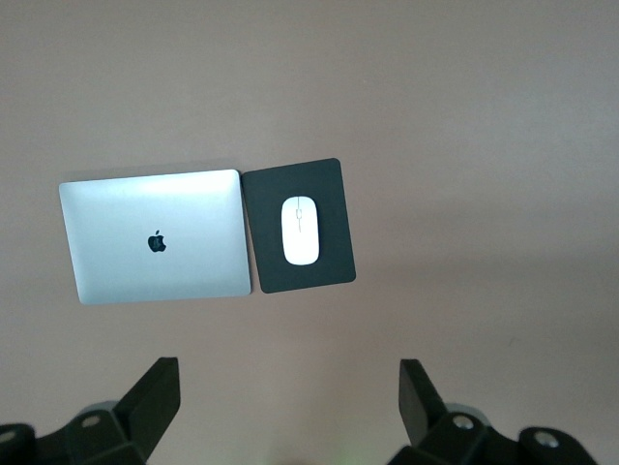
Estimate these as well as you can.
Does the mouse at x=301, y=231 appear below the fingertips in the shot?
No.
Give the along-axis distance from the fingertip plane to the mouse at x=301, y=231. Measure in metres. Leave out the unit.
0.449
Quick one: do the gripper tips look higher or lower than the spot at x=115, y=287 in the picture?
Lower.
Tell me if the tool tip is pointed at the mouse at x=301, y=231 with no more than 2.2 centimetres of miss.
No.
